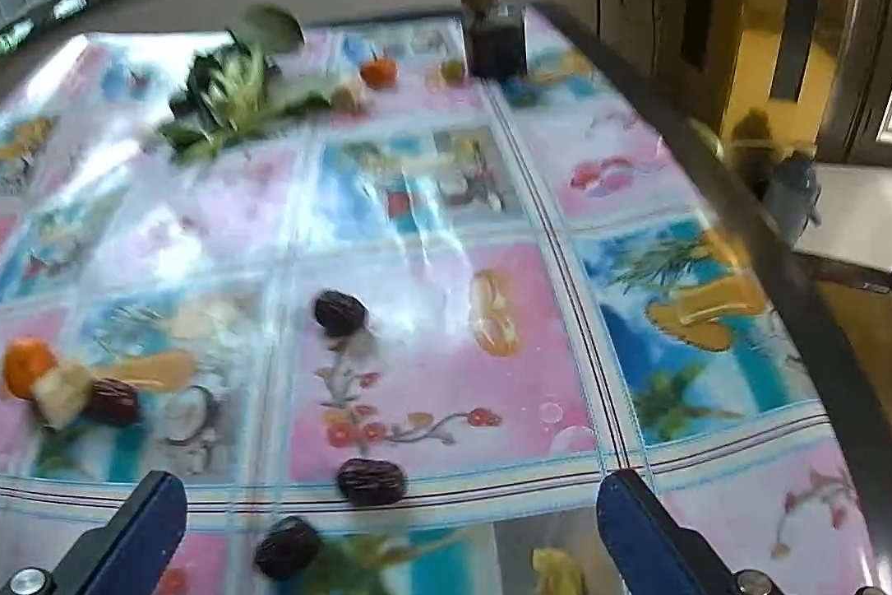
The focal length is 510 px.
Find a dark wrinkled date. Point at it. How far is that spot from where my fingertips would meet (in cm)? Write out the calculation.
Where the fingertips would meet: at (394, 474), depth ≈ 12.9 cm
Dark wrinkled date: at (365, 481), depth ≈ 17.9 cm
Ahead = object depth - fingertip depth = 17.9 - 12.9 = 5.0 cm
Right of the fingertips ≈ -1.0 cm
Down from the fingertips ≈ 1.7 cm
Straight-line distance = √(ahead² + right² + down²) = √(5.0² + (-1.0)² + 1.7²) = 5.4 cm
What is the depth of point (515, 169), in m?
0.314
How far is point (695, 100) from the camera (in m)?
1.123
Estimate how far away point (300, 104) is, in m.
0.403
